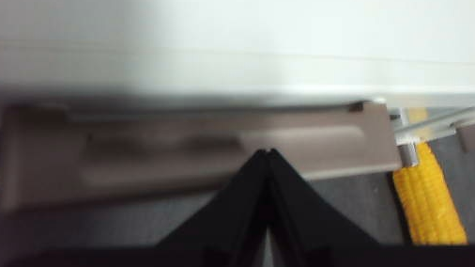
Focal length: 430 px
I want to touch the yellow corn cob located at 427,194. How should I move, in my own frame? A rough figure will do. Don't use digits.
=> right by six inches, then down by six inches, then forward by eight inches
